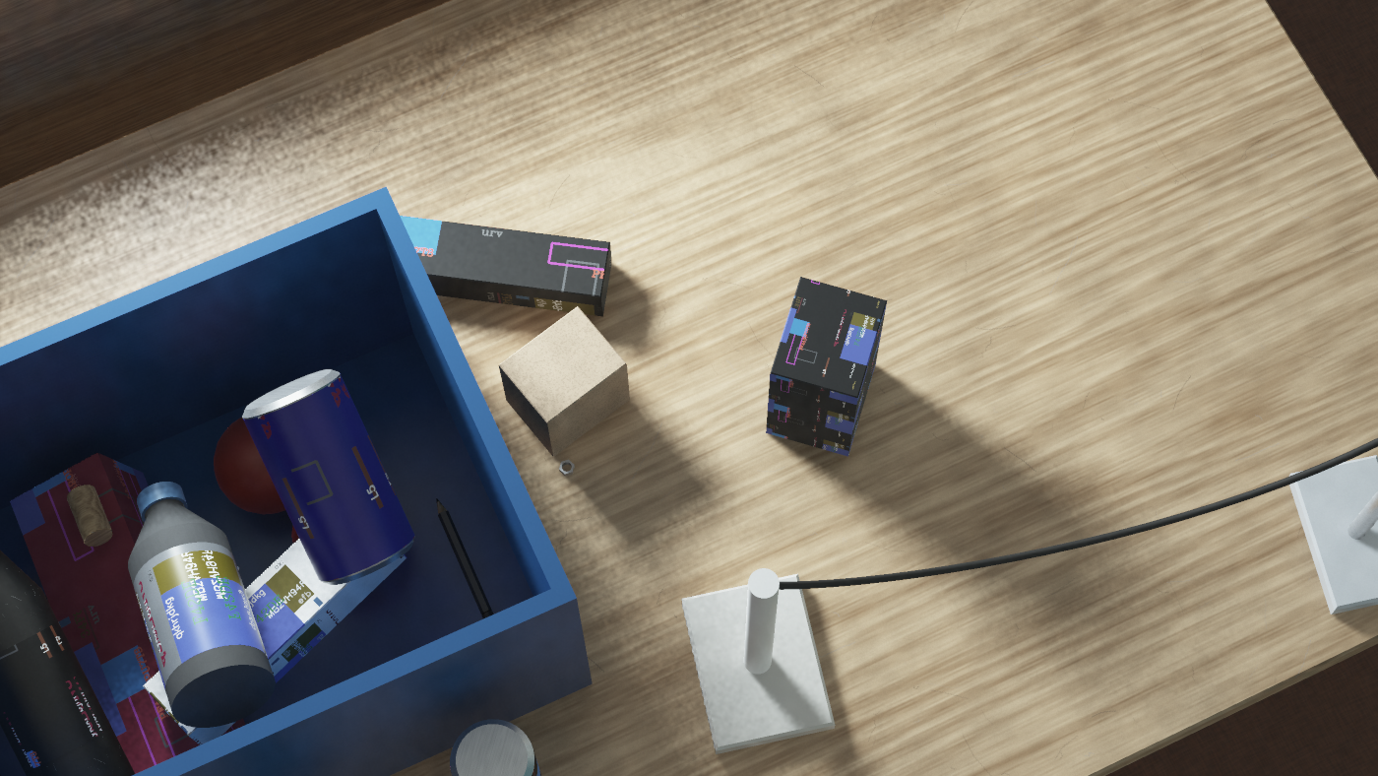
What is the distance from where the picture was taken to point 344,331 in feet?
5.701

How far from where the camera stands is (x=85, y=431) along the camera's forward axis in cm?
169.7

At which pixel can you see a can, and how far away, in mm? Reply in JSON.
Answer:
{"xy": [329, 477], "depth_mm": 1529}

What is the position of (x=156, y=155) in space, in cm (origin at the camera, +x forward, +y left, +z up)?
(184.8, 39.5, 17.2)

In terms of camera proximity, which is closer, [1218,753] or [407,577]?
[407,577]

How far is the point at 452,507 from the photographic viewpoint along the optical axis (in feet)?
5.738

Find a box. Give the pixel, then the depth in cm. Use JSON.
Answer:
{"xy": [565, 381], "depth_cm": 170.6}

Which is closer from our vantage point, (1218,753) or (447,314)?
(447,314)

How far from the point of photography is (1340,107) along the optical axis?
8.326 feet

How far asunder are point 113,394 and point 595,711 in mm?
388

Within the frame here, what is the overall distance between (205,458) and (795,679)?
17.53 inches

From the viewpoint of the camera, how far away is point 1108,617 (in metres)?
1.722

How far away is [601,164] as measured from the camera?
1.843 meters

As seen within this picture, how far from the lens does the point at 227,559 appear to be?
1564mm

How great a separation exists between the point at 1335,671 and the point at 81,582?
1.222 metres

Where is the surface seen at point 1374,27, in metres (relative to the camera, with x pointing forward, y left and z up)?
(2.569, -0.706, 0.371)

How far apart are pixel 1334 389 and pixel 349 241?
27.76 inches

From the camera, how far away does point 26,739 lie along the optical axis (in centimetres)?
155.8
